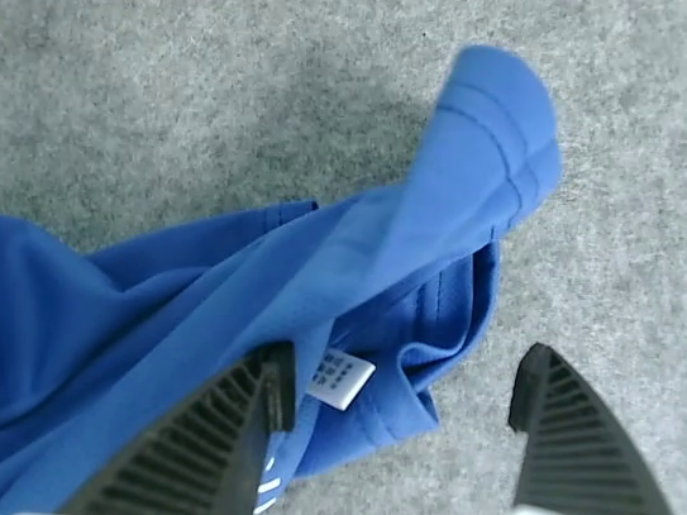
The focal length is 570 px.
Query: What distance is the spot at (157, 189) from the camera at? A rough figure will do. Say it as you would aloud.
Result: twenty-one centimetres
Query: What's the distance to the spot at (475, 391) from the camera position? A rough figure will do. Say it as you would aloud.
Result: nineteen centimetres
Query: dist the spot at (277, 79) to the spot at (610, 309)? A rough figure will do. Say it as you would aloud.
Result: fourteen centimetres
Query: What is the distance between the camera and the spot at (610, 309)? A rough figure will do. Say it as you would aloud.
Result: nineteen centimetres
Query: In three-dimensional space, how far apart are the spot at (12, 103) and the spot at (157, 189)? A rough figure will do. Say it as you would aloud.
Result: seven centimetres
Query: For this image, determine the depth of the spot at (5, 27). A rough figure will do. Say it as you would aloud.
Result: twenty-two centimetres
Query: How far does the spot at (475, 391) sit from the spot at (62, 3)? A rough figure will do. Say it as you would aloud.
Result: twenty-one centimetres
